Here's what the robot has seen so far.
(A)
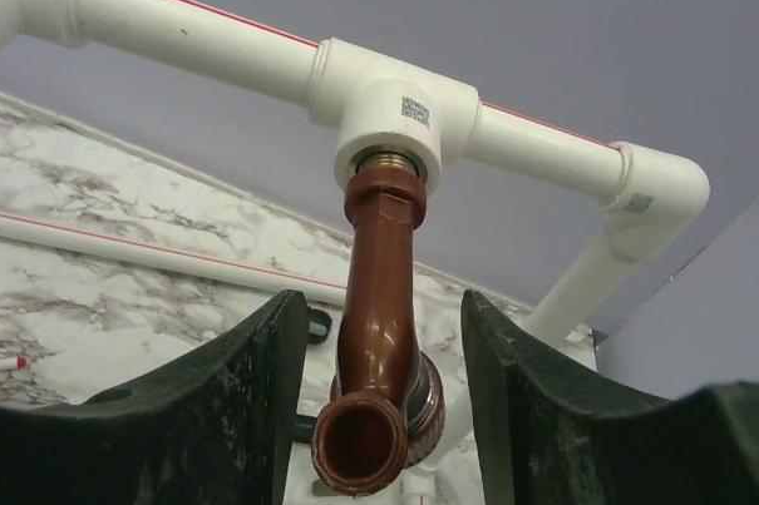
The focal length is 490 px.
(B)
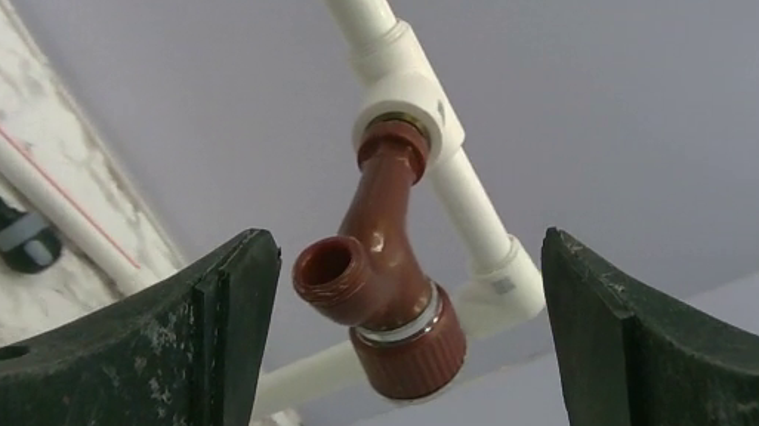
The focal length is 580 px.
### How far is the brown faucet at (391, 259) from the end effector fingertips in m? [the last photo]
Looks like 0.022 m.

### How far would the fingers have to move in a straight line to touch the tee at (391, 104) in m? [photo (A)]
0.067 m away.

